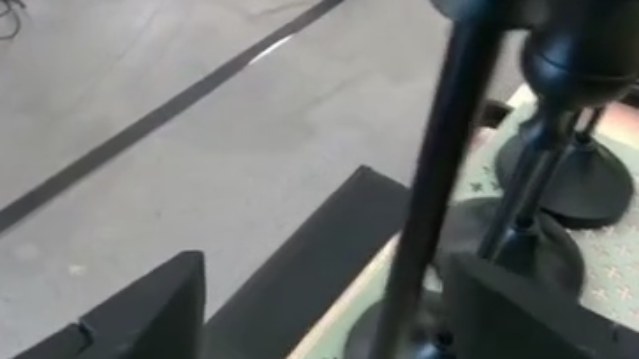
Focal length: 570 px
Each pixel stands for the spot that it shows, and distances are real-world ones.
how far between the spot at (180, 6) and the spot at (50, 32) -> 52 centimeters
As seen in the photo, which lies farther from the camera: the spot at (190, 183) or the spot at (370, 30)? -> the spot at (370, 30)
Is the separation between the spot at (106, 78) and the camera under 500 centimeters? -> yes
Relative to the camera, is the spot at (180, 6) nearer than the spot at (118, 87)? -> no
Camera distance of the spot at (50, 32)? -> 213 centimeters
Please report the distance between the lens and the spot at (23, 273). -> 137 centimeters
